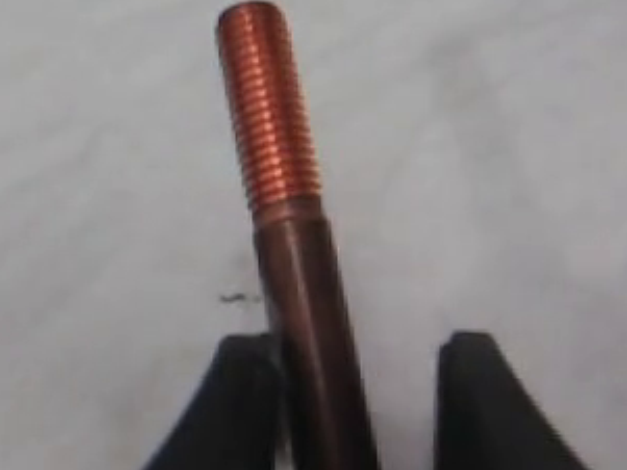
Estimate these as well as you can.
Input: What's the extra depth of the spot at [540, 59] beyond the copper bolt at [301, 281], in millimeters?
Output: It's 58 mm deeper.
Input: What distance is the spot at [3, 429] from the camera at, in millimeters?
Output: It's about 188 mm away.
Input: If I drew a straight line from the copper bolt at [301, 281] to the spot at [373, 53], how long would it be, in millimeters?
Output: About 72 mm apart.
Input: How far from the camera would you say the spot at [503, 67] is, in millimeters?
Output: I'd estimate 179 mm.
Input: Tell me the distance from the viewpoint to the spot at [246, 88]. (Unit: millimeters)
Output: It's about 128 mm away.
